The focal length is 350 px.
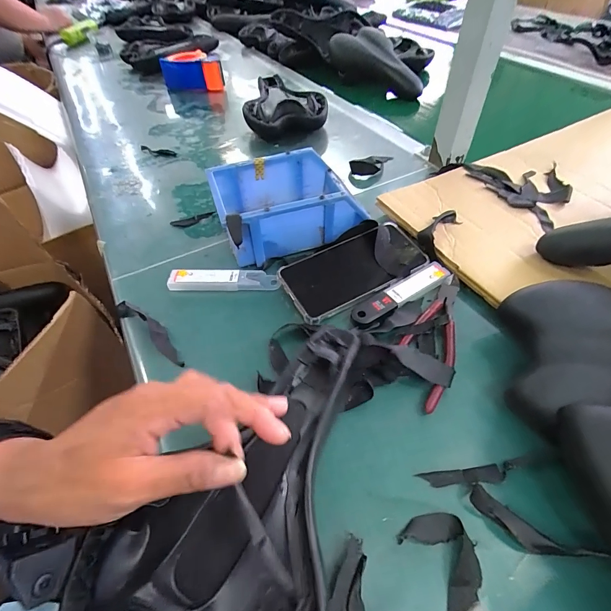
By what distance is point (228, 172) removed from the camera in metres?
0.442

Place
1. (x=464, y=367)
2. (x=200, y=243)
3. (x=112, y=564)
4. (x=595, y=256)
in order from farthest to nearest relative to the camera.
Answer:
(x=200, y=243), (x=595, y=256), (x=464, y=367), (x=112, y=564)

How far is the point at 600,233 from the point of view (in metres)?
0.355

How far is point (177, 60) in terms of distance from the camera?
31.37 inches

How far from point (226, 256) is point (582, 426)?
38.1 cm

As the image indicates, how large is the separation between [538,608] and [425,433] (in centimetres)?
12.1

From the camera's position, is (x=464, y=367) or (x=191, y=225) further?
(x=191, y=225)

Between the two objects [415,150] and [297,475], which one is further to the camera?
[415,150]

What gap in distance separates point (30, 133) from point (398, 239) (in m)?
1.001

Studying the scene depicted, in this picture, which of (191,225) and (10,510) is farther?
(191,225)

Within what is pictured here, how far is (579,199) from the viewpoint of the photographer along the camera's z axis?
18.80 inches

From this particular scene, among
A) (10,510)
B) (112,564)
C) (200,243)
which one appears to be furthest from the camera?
(200,243)

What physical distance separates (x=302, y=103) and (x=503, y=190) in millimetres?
392

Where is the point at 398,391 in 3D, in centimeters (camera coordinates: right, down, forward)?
(8.5, 7.8, 32.3)

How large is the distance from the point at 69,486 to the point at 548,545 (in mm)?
292

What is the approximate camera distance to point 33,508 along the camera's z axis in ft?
0.561

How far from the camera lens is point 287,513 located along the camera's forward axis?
0.229 m

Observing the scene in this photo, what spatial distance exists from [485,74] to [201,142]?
1.561 feet

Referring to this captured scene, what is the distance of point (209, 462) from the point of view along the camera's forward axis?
19.2cm

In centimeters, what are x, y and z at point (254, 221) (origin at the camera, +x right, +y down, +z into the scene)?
(-5.5, -9.1, 38.3)

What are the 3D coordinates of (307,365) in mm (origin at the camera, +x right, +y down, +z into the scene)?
(1, 51, 301)

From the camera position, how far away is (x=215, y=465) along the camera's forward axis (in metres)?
0.192

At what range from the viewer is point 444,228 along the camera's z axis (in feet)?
1.436
